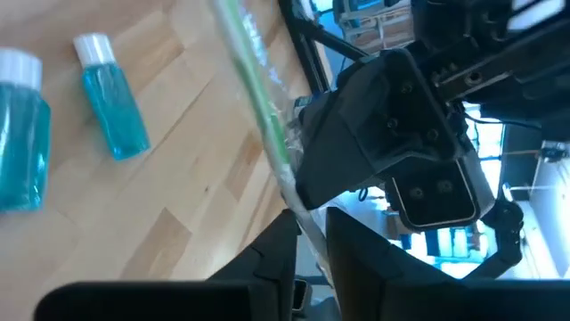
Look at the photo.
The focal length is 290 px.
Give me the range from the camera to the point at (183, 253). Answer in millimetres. roughly 284 mm
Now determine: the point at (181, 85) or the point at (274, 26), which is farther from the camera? the point at (274, 26)
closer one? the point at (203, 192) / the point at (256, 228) the point at (203, 192)
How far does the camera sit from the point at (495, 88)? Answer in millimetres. roughly 131 mm
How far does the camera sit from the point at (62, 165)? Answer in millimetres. roughly 195 mm
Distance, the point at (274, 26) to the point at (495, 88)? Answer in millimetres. roughly 453 mm
